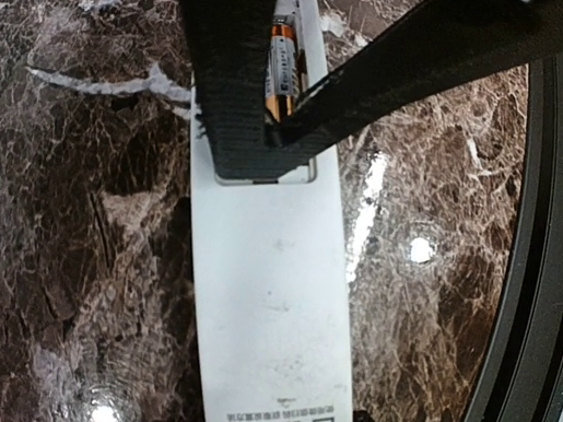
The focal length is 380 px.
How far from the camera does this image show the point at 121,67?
0.348 ft

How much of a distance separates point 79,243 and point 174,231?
0.092ft

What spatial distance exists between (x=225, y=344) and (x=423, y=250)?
6.9cm

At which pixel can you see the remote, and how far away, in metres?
(272, 327), 0.079 metres

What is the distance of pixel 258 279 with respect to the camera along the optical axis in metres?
0.081

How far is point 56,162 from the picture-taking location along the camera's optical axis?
9.7 cm

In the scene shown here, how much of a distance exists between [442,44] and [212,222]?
0.190 ft

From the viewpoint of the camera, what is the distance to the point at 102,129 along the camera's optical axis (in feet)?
0.333

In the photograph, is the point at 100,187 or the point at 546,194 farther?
the point at 546,194

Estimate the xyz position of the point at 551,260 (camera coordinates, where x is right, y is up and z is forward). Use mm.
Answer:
(109, -18, 123)

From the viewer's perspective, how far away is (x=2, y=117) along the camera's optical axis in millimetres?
96

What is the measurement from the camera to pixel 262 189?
3.32 inches

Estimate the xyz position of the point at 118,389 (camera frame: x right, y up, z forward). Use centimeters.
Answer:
(-4.5, -4.9, 8.9)

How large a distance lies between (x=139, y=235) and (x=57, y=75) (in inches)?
2.41

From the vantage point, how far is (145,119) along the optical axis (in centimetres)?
10.4

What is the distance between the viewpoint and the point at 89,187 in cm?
9.8

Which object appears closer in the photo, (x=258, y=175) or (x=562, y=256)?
(x=258, y=175)

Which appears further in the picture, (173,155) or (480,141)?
(480,141)
